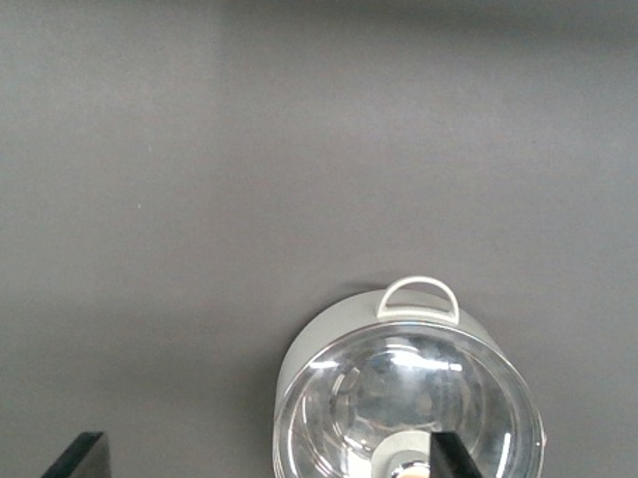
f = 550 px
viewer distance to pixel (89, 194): 581 millimetres
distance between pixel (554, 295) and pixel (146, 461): 500 millimetres
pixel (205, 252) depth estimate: 590 millimetres
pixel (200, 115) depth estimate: 573 millimetres
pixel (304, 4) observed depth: 562 millimetres
